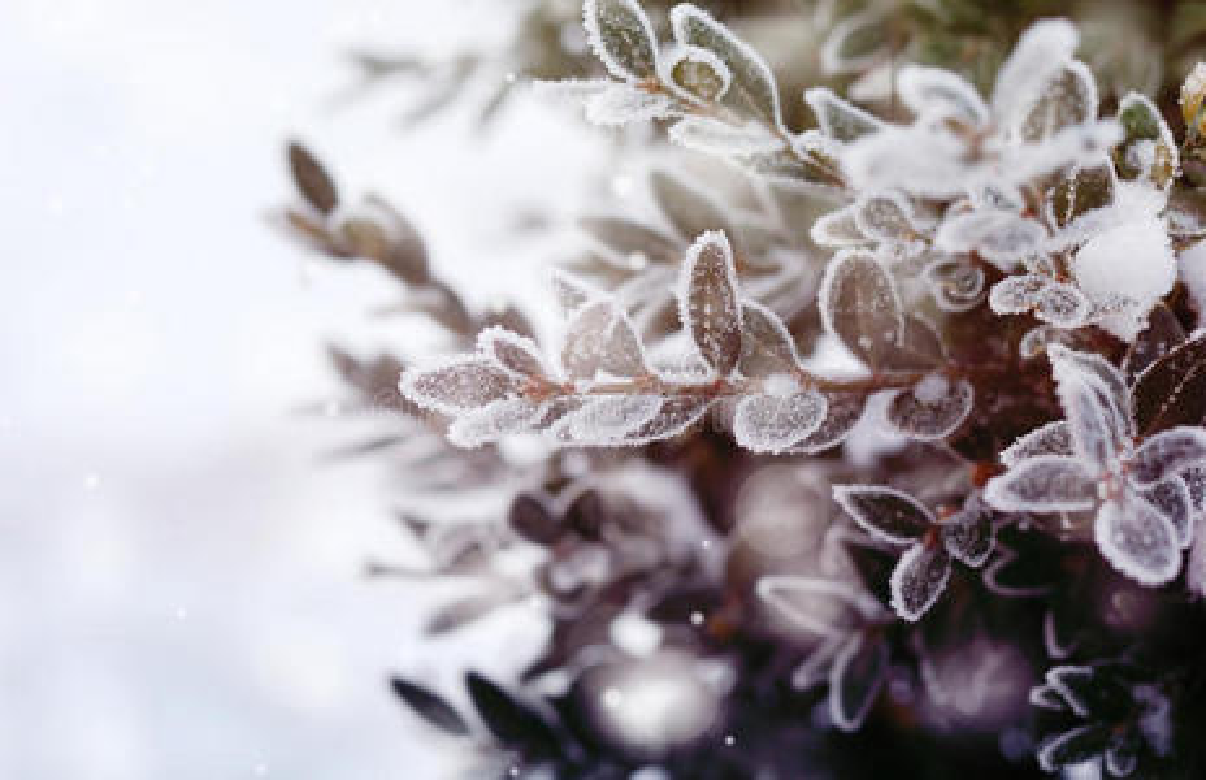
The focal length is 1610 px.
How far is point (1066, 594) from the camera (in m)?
0.23
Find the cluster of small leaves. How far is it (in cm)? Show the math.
Position in the image: (713, 367)
Endpoints: (401, 388), (957, 367)
Size in pixels = √((957 - 401)² + (388 - 367)²) = 556 px
Real size ≈ 6.5 cm
Depth = focal length · real size / size in pixels = 1610 · 6.5 / 556 = 18.8 cm
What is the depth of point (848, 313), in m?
0.20
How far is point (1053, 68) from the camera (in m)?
0.16
